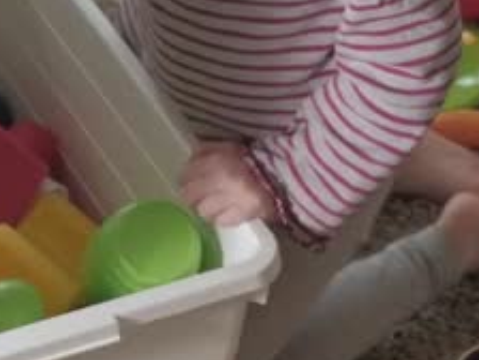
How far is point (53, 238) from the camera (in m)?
2.302
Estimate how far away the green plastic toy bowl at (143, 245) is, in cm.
213.8
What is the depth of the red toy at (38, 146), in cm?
238.0
